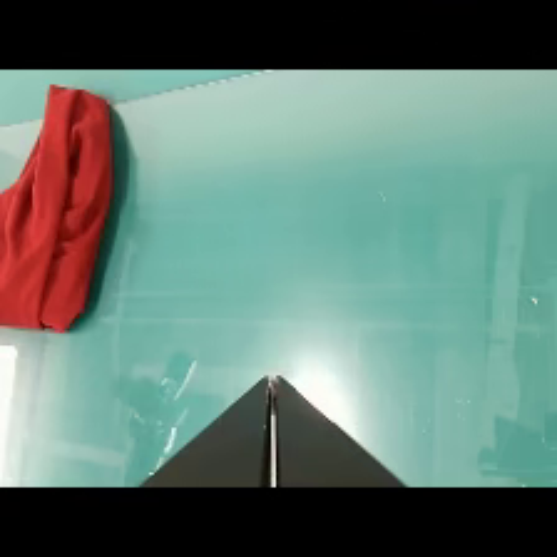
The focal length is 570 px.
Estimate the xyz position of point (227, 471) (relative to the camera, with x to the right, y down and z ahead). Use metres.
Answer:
(-0.003, 0.031, 0.108)

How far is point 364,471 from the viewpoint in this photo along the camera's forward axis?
0.111 meters

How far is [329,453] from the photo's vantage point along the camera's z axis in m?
0.117

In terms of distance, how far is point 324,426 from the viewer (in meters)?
0.133

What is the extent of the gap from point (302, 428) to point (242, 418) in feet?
0.047

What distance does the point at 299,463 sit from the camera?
0.122m

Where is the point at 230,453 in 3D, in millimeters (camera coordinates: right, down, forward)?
(-2, 29, 116)

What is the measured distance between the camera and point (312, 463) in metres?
0.115

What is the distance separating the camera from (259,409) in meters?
0.141

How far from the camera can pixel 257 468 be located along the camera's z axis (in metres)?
0.113

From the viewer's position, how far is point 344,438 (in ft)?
0.415

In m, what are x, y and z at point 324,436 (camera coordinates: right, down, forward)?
(0.018, 0.028, 0.127)

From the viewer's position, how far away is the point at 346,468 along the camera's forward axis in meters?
0.111
